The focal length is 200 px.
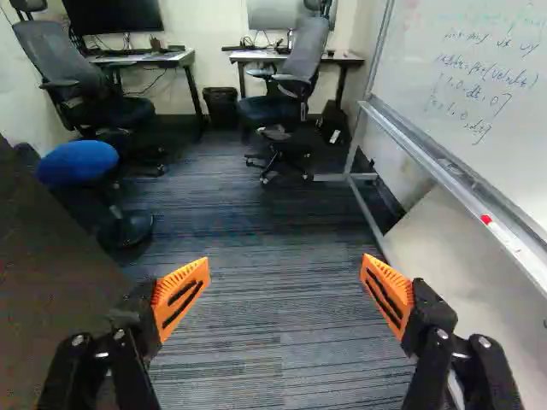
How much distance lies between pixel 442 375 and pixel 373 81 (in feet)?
4.77

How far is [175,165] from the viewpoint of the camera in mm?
1876

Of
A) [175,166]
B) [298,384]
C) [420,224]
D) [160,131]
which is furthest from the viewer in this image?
[160,131]

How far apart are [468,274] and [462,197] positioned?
1.182 ft

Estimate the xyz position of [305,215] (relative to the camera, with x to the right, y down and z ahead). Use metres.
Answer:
(0.174, 0.016, 1.455)

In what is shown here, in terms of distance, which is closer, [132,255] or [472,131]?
[472,131]

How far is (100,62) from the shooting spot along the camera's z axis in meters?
1.63

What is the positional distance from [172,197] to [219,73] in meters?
1.60

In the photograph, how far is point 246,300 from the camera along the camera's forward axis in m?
1.03

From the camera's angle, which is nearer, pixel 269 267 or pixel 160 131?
pixel 269 267

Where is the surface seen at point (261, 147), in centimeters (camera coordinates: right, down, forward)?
(-20.3, -69.8, 214.9)

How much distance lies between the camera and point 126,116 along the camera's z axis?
139.9 cm

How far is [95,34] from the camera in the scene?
1.84m

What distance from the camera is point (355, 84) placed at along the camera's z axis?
2087 mm

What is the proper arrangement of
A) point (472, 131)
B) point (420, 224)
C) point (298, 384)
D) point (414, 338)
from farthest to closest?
point (420, 224)
point (298, 384)
point (472, 131)
point (414, 338)

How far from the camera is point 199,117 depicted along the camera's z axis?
2382mm

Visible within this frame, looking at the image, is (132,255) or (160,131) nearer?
(132,255)

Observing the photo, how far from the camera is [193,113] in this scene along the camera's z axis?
8.340 ft

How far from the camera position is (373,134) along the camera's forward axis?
1731 millimetres

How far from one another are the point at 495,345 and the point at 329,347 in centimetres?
96.5

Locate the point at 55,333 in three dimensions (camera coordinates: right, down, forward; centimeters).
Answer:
(-54.2, 29.0, 46.9)

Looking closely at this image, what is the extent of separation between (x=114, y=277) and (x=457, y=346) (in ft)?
2.93

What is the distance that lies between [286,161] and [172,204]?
1.01 m
